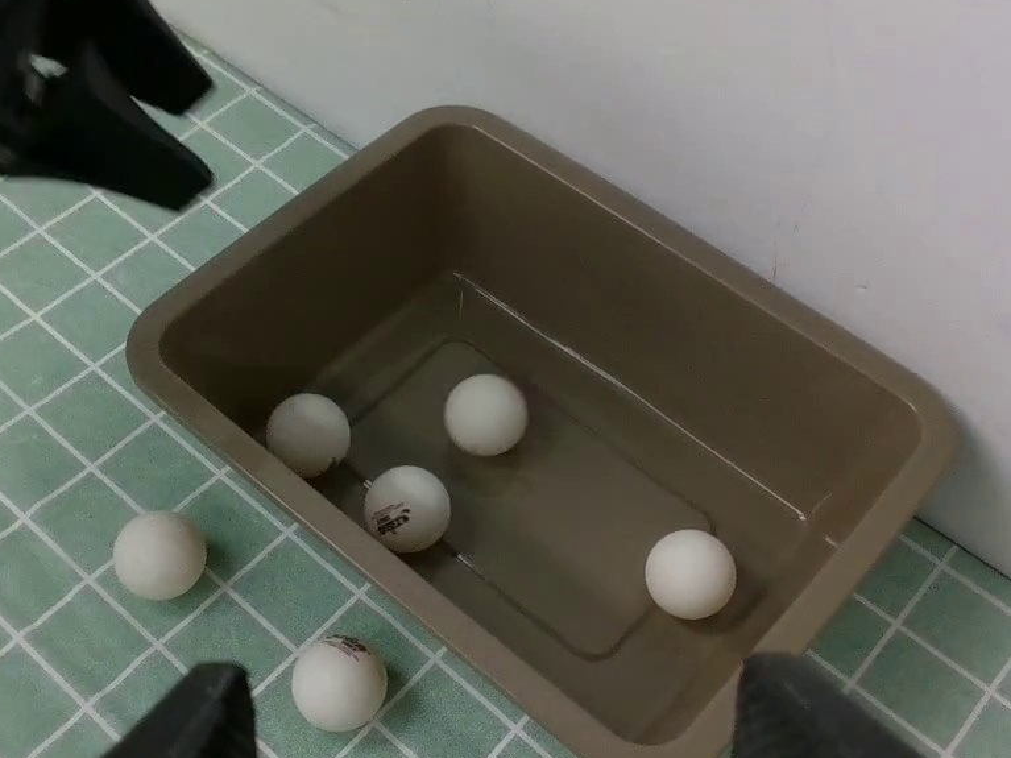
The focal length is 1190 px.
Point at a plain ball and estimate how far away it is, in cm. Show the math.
Location: (692, 564)
Opposite edges: (646, 574), (736, 574)
Apparent size = 736 − 646 = 90 px
True size ≈ 3.9 cm
Distance = focal length × true size / apparent size = 1190 × 3.9 / 90 = 51.6 cm
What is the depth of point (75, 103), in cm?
39.1
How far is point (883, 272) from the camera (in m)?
0.503
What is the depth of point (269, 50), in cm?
71.4
